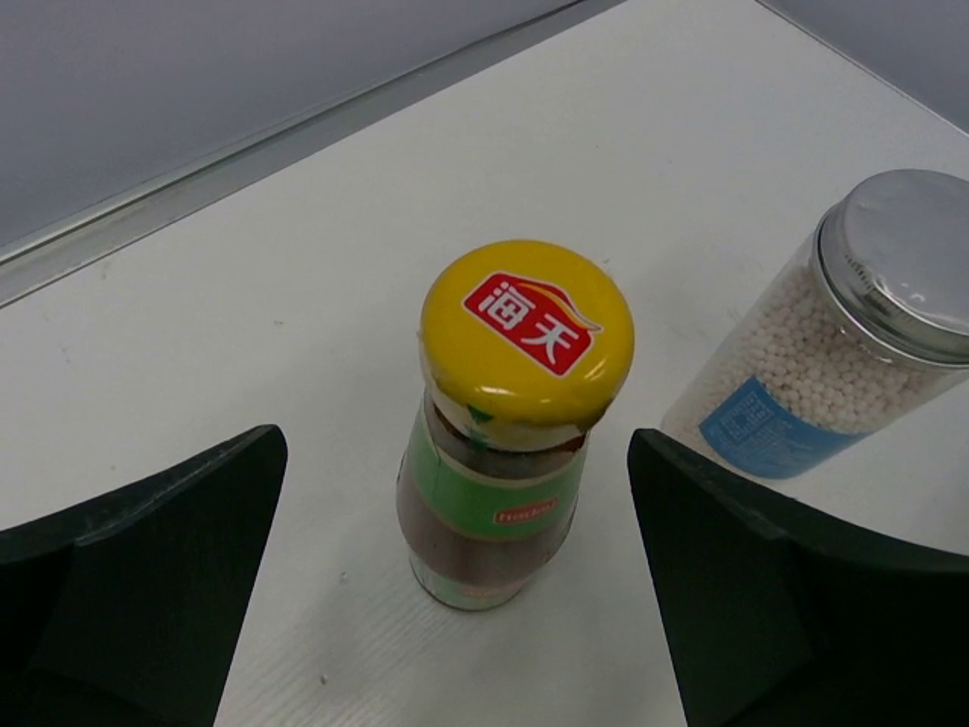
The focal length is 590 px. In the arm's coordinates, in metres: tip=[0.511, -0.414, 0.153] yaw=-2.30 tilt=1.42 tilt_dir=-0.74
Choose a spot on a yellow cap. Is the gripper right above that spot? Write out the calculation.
Yellow cap: pixel (526, 326)
Going straight down, the gripper lands at: (456, 440)
Offset right in the picture ≈ 0.006 m
Offset up in the picture ≈ -0.013 m, after correcting for the viewing angle (in raw pixels, the point is above the landing spot)
Picture right, in the arm's axes = (cos(yaw), sin(yaw)) = (cos(-2.30), sin(-2.30)) = (-0.666, -0.746)
Picture up, in the arm's axes = (-sin(yaw), cos(yaw)) = (0.746, -0.666)
Move = offset right × picture right + offset up × picture up = 0.006 × (-0.666, -0.746) + (-0.013) × (0.746, -0.666) = (-0.014, 0.004) m
Target = tip + move = (0.511, -0.414) + (-0.014, 0.004) = (0.497, -0.410) m
Distance to move = √((-0.014)² + 0.004²) = 0.015 m
Lined up (within 0.02 m)? 0.015 < 0.02, so yes
